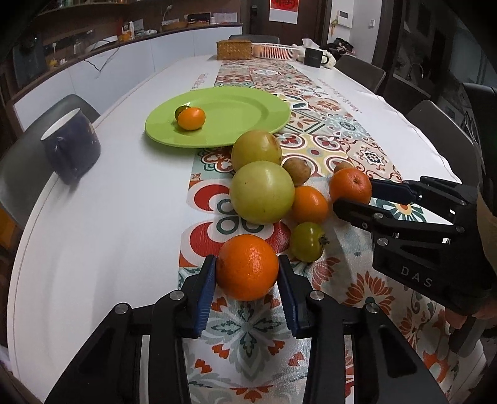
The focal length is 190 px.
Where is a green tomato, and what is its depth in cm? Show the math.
Location: (307, 242)
Endpoints: (305, 262), (308, 221)
Apparent span = √((308 − 305)² + (262 − 221)²) = 41 px
Actual span ≈ 2.9 cm
Depth = focal length × actual span / apparent span = 190 × 2.9 / 41 = 13.4 cm
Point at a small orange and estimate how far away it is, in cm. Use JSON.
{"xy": [191, 118], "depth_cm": 22.4}
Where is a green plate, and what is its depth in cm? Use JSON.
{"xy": [248, 108], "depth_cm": 28.6}
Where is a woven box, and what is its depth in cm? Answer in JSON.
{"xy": [233, 49], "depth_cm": 63.3}
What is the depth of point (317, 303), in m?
0.071
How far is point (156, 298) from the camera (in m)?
0.121
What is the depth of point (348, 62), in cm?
65.3
